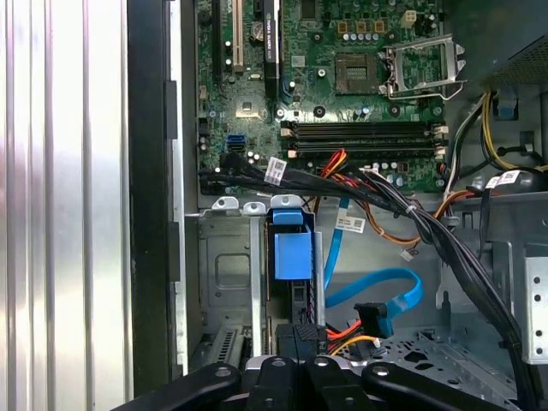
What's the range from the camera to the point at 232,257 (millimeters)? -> 346
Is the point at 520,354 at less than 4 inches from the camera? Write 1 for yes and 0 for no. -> 0
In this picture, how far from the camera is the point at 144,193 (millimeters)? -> 175
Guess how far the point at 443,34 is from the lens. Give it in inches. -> 13.4
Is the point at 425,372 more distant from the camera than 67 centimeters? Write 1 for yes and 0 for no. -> 0
